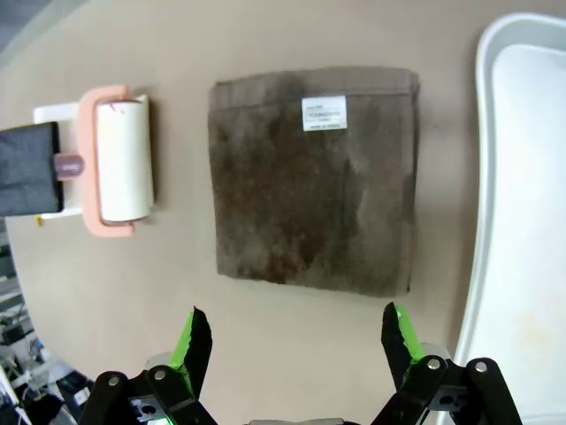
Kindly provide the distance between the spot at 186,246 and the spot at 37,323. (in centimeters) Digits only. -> 51.3
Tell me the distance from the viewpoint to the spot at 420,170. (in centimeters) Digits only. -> 21.1
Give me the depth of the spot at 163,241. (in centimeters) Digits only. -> 31.3
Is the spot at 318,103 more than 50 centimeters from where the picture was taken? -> No.
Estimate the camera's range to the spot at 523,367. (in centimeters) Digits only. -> 19.9
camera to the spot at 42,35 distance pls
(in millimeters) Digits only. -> 349
